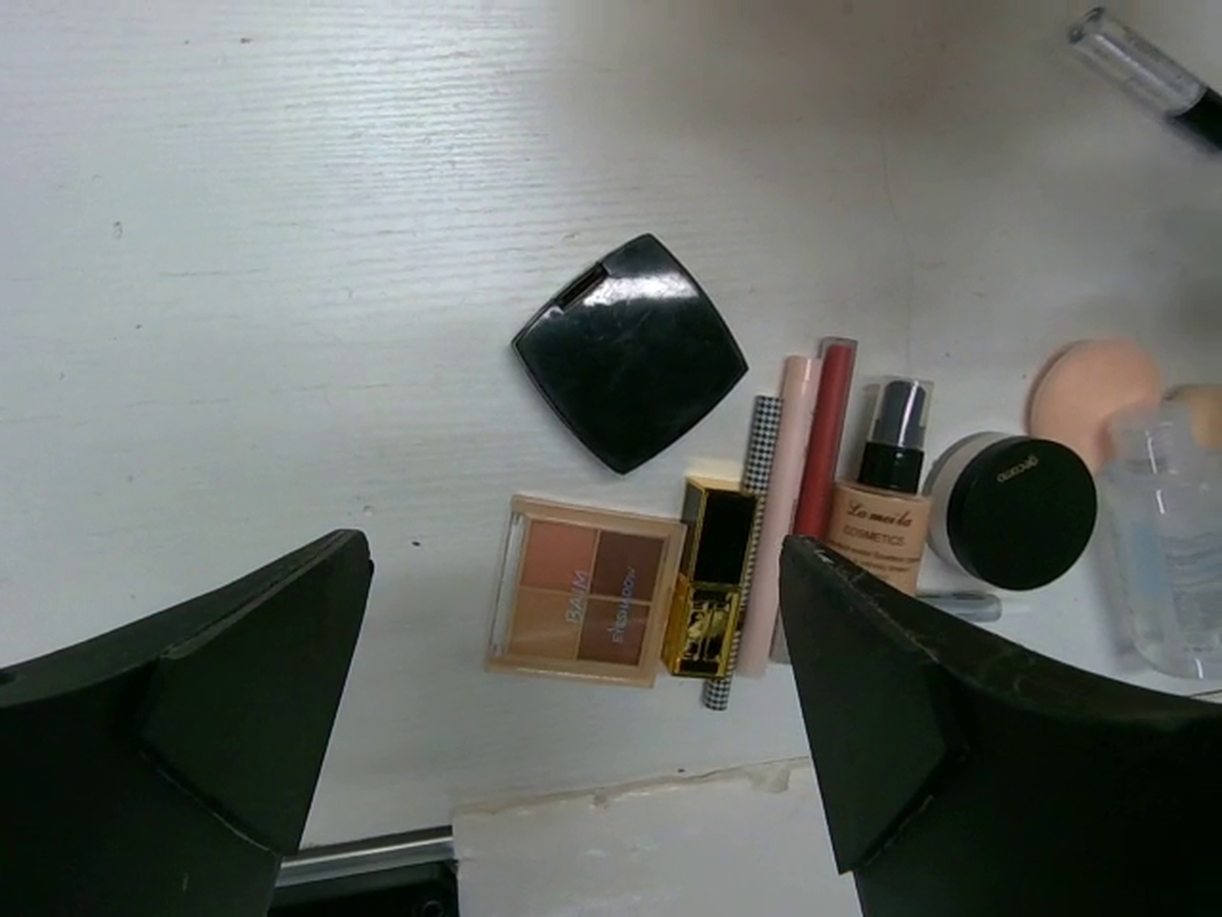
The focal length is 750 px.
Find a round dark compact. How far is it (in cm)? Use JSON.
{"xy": [1016, 509], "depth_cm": 29.3}
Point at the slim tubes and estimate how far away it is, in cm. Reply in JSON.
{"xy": [825, 423], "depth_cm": 29.3}
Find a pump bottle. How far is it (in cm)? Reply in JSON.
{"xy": [883, 501], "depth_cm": 27.9}
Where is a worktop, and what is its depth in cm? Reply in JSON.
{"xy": [251, 251], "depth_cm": 25.4}
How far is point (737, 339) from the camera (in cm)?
28.9
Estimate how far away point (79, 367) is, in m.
0.25
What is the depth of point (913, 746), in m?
0.09
